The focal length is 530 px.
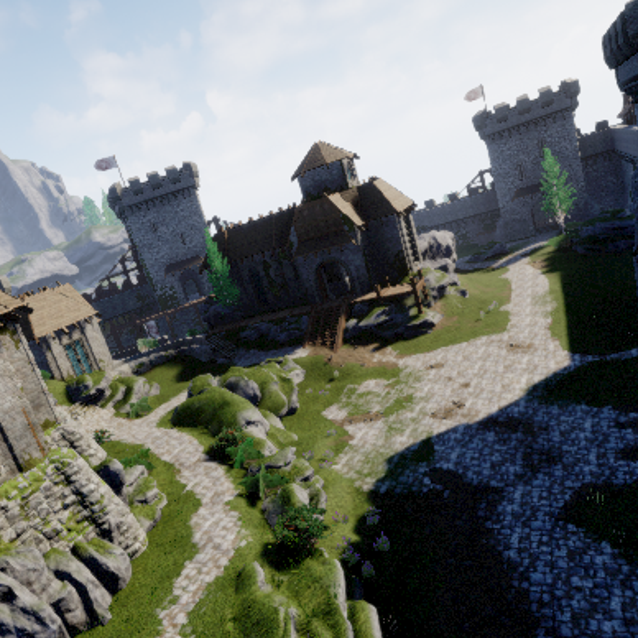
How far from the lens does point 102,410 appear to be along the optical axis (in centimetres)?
3664

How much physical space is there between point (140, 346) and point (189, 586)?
42.2 metres

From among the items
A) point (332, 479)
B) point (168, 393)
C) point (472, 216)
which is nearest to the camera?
point (332, 479)

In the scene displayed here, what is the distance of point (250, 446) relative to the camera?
26.9m

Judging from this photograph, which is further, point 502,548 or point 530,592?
point 502,548

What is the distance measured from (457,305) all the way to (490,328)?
19.2 feet

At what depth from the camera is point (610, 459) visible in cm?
2300

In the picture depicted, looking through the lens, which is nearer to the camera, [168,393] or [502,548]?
[502,548]

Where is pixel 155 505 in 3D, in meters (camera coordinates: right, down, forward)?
(-7.52, 8.56, 22.84)

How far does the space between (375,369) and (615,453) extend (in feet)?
60.4

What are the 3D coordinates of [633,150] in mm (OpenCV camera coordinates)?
(29906, -16018, 56312)

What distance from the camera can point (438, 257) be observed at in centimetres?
5543

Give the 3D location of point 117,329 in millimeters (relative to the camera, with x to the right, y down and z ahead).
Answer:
(-26438, 1446, 66008)

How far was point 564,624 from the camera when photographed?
15.7m

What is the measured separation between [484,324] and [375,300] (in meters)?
9.28

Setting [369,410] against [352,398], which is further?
[352,398]

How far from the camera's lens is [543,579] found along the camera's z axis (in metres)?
17.4

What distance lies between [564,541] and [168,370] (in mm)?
36953

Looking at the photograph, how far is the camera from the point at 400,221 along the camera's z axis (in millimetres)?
49013

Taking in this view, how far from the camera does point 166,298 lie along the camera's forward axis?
229 ft

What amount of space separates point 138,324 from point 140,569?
50278mm

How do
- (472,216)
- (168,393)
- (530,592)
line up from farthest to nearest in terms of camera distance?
(472,216) → (168,393) → (530,592)

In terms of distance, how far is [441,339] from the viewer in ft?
140
